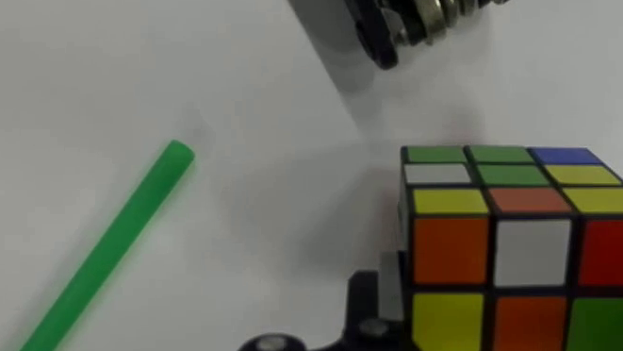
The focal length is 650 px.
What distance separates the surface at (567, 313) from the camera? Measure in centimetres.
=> 14.1 centimetres.
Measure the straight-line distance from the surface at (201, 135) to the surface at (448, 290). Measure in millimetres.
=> Looks like 92 millimetres.
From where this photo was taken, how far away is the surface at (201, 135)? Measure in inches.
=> About 7.8 inches from the camera.
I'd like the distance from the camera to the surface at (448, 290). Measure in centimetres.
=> I'd say 14.1 centimetres.
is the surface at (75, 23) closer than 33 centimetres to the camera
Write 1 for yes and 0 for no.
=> 1
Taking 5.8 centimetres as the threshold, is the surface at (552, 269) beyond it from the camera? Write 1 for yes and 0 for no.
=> 1
